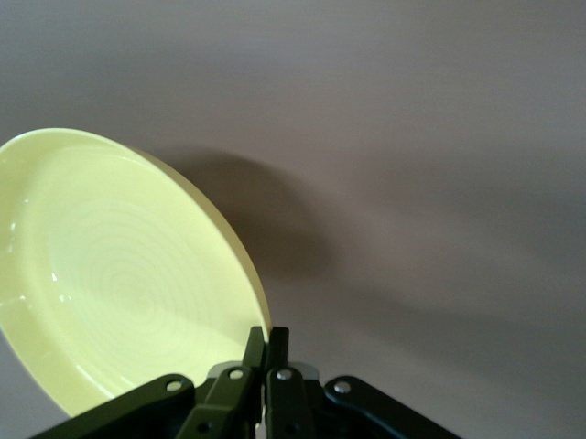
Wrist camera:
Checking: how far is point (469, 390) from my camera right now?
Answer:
21.2 centimeters.
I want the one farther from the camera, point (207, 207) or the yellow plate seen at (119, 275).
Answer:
The yellow plate seen at (119, 275).
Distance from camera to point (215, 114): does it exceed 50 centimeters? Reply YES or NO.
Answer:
NO.
